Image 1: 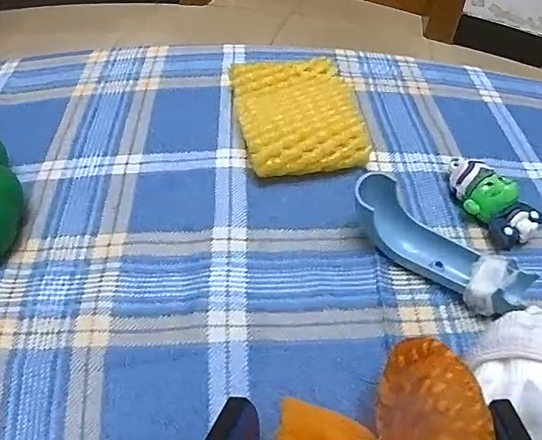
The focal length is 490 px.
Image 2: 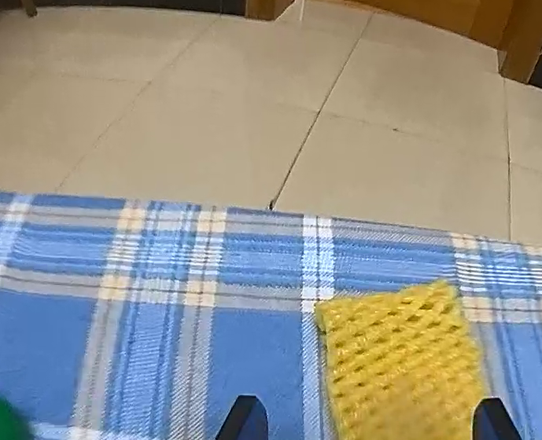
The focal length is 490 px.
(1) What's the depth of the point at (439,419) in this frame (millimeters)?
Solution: About 139mm.
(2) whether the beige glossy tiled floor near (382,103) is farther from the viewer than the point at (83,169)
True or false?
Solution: True.
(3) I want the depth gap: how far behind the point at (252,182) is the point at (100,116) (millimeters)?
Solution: About 179mm.
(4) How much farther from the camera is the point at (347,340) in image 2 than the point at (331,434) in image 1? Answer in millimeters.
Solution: 43mm.
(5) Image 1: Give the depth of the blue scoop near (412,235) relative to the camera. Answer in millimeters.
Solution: About 172mm.
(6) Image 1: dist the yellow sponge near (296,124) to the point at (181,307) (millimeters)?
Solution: About 92mm.
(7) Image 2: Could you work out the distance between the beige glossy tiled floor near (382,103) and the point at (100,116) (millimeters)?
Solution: About 755mm.
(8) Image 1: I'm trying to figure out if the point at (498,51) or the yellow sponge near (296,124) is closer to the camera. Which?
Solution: The yellow sponge near (296,124).
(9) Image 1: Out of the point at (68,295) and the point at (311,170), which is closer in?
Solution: The point at (68,295).
